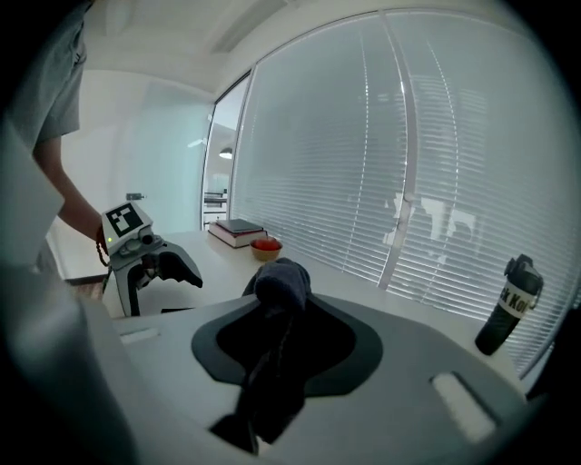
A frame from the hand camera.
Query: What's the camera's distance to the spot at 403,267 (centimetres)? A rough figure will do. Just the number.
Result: 38
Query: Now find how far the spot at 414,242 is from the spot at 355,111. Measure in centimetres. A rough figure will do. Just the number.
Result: 55
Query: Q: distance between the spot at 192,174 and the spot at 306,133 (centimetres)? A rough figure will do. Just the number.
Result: 163
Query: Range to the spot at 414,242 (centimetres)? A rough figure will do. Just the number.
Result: 36
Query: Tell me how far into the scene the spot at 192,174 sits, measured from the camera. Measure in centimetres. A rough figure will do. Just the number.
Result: 147
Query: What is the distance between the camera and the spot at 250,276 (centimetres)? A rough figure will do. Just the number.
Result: 35
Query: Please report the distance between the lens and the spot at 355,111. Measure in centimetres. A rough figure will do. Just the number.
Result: 43
